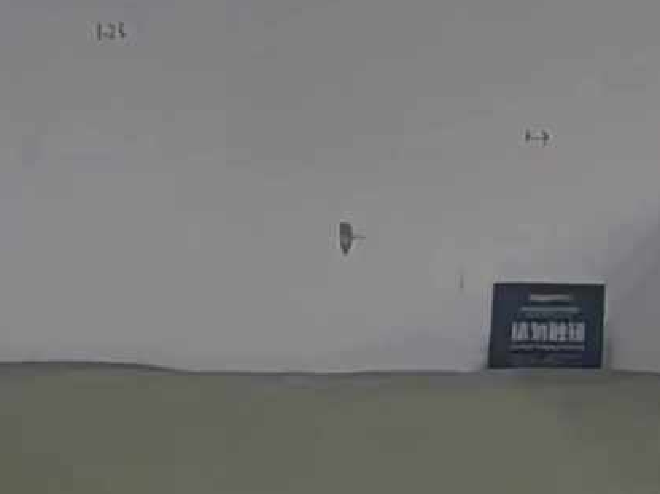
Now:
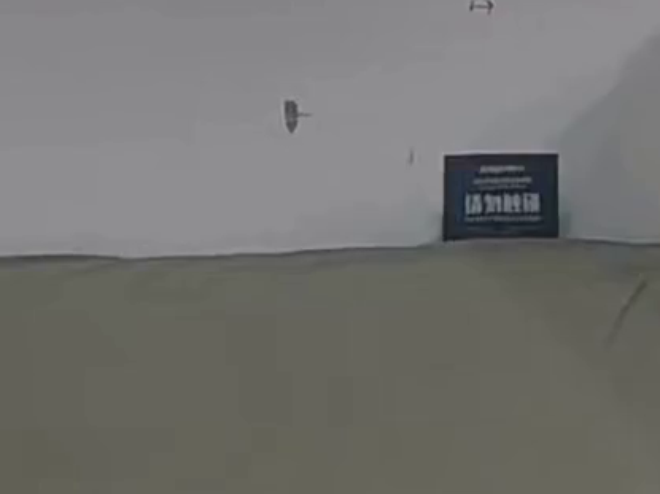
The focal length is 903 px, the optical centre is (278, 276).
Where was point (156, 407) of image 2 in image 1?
out of view
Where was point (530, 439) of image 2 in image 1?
out of view
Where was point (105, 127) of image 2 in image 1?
[162, 237]
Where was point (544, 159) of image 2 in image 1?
[591, 290]
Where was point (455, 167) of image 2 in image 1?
[504, 294]
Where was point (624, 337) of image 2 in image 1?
out of view
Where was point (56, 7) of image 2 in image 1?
[120, 115]
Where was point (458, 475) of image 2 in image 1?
out of view
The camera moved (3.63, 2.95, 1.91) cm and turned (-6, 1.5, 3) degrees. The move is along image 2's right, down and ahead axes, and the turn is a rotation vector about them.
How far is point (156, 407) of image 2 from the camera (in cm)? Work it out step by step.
In image 1: out of view, so can't triangulate
Depth by eye ≈ 78.2 cm
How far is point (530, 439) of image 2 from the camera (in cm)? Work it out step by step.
In image 1: out of view, so can't triangulate
Depth by eye ≈ 70.1 cm
